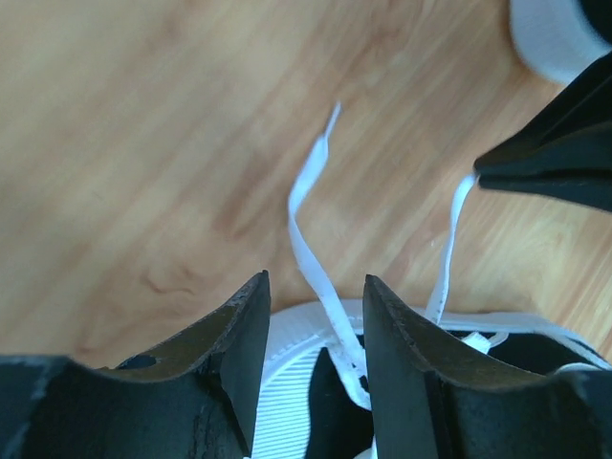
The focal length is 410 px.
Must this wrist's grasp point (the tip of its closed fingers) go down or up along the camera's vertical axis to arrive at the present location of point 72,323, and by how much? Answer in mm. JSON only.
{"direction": "down", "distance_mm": 23}

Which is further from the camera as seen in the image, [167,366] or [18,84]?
[18,84]

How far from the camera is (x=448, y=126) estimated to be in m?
0.250

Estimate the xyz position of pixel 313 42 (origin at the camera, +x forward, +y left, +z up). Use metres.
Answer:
(0.214, -0.004, 0.097)

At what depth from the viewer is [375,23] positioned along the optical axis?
22.6cm

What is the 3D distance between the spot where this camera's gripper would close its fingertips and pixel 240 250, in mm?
73

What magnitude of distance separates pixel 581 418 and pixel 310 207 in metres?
0.193

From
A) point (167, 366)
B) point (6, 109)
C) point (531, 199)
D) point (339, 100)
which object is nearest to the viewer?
point (167, 366)

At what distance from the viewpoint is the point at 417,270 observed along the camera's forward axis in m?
0.251

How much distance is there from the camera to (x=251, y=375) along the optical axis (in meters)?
0.108

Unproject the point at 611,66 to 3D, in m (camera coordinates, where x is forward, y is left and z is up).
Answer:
(0.172, -0.131, 0.070)

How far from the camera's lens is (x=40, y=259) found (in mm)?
181

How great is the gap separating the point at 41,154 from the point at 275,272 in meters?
0.118

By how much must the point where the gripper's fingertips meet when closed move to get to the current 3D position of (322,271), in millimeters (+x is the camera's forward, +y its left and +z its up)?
(78, -6, -4)

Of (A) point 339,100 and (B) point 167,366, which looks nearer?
(B) point 167,366

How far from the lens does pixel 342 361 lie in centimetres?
19.1

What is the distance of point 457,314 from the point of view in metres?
0.255

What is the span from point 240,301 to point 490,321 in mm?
181

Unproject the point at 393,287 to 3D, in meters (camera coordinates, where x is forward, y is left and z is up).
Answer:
(0.247, -0.053, -0.035)

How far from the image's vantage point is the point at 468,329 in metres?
0.221

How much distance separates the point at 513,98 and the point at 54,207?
0.886 feet

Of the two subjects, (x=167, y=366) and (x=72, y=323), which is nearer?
(x=167, y=366)

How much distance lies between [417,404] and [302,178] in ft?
0.534

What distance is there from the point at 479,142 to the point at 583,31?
79 mm

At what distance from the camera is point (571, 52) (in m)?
0.232

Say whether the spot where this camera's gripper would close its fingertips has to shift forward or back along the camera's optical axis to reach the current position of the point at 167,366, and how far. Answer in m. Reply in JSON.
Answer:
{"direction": "back", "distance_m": 0.080}

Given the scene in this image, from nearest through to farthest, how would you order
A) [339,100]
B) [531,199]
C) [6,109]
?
[6,109], [339,100], [531,199]
